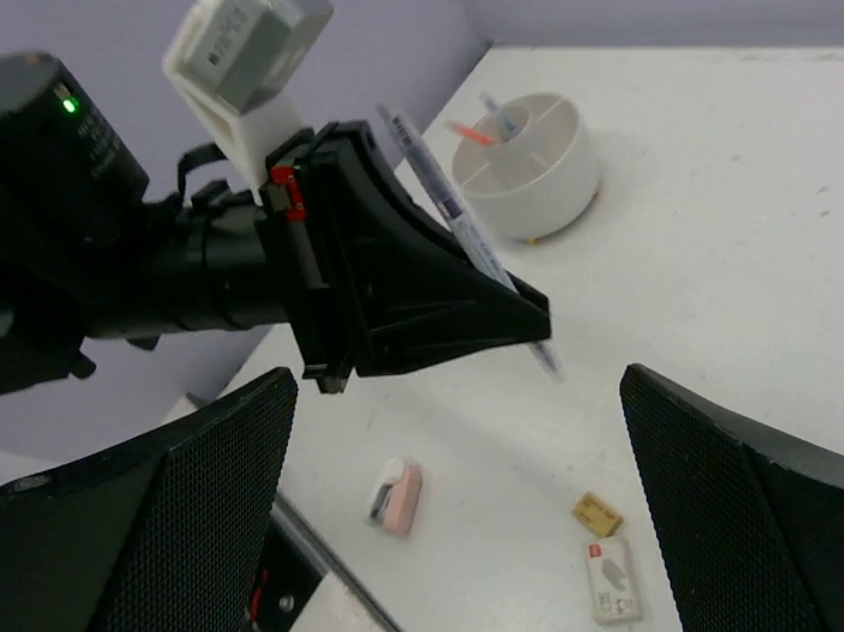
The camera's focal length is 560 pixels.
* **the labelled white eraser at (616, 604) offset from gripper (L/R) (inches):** right 4.2
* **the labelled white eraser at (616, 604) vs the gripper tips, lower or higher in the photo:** lower
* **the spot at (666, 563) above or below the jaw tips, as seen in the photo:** below
